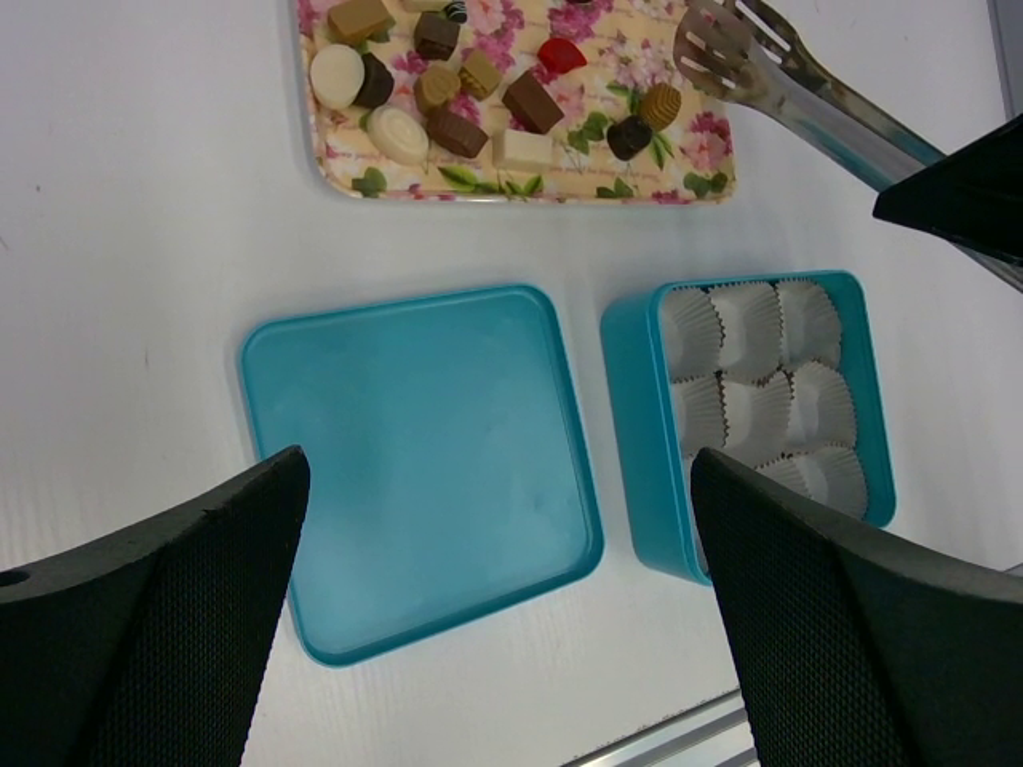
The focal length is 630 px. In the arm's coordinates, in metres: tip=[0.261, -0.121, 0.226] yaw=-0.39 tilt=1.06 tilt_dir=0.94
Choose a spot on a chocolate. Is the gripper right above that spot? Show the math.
Chocolate: at (528, 99)
Spot straight below the gripper: (349, 467)
Offset right in the picture ~ 0.097 m
Offset up in the picture ~ 0.225 m
Picture right, in the arm's axes = (cos(yaw), sin(yaw)) = (cos(-0.39), sin(-0.39)) = (0.925, -0.380)
Picture up, in the arm's axes = (-sin(yaw), cos(yaw)) = (0.380, 0.925)
Move = offset right * picture right + offset up * picture up = 0.097 * (0.925, -0.380) + 0.225 * (0.380, 0.925) = (0.175, 0.171) m
Target = tip + move = (0.261, -0.121) + (0.175, 0.171) = (0.436, 0.050) m
Length of the move = sqrt(0.175**2 + 0.171**2) = 0.245 m
Lined up (within 0.02 m)? 0.245 >= 0.02, so no
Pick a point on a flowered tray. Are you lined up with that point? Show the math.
Flowered tray: at (624, 35)
Spot straight below the gripper: (349, 467)
Offset right in the picture ~ 0.177 m
Offset up in the picture ~ 0.300 m
Picture right, in the arm's axes = (cos(yaw), sin(yaw)) = (cos(-0.39), sin(-0.39)) = (0.925, -0.380)
Picture up, in the arm's axes = (-sin(yaw), cos(yaw)) = (0.380, 0.925)
Move = offset right * picture right + offset up * picture up = 0.177 * (0.925, -0.380) + 0.300 * (0.380, 0.925) = (0.278, 0.210) m
Target = tip + move = (0.261, -0.121) + (0.278, 0.210) = (0.539, 0.089) m
Length of the move = sqrt(0.278**2 + 0.210**2) = 0.348 m
Lined up (within 0.02 m)? 0.348 >= 0.02, so no
